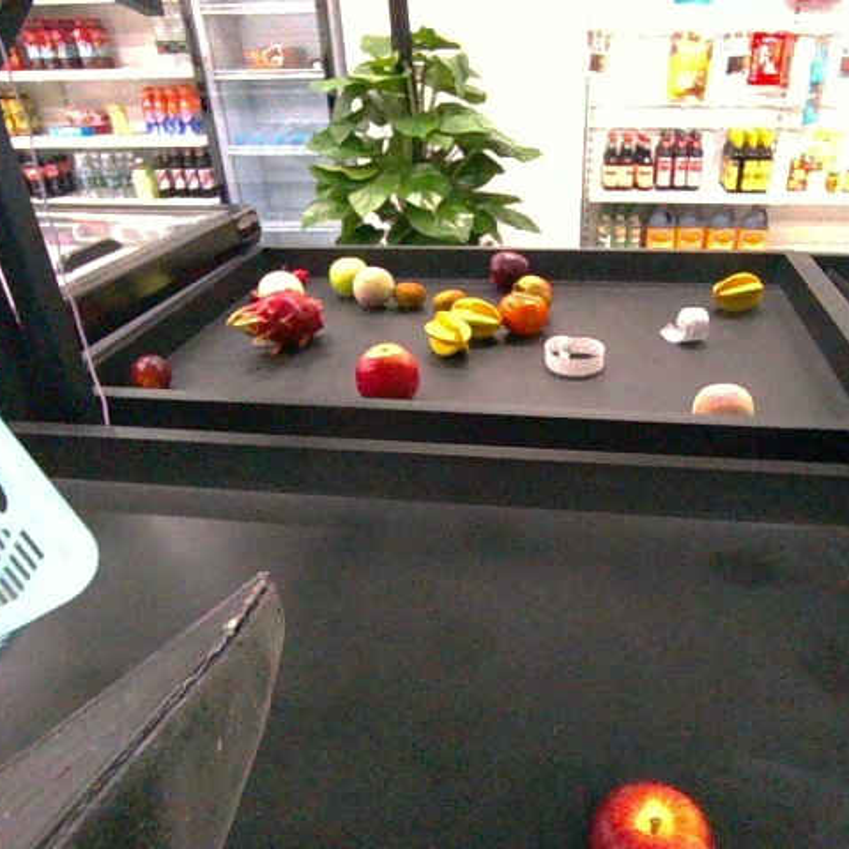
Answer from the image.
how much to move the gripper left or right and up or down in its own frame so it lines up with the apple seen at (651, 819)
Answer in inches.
The gripper should go 3 inches right and 14 inches down.
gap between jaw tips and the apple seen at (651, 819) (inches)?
16 inches from the fingertips.
